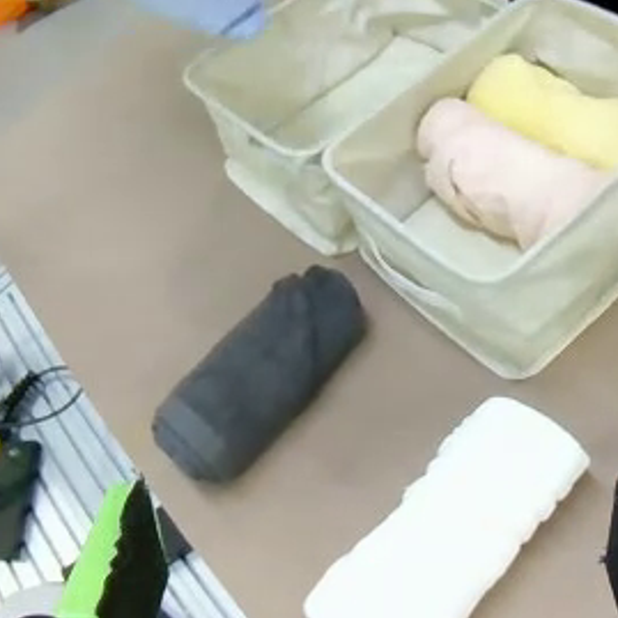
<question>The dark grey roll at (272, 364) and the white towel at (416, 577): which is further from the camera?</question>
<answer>the dark grey roll</answer>
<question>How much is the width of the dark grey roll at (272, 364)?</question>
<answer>86 mm</answer>
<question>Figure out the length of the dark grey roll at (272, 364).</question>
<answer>207 mm</answer>
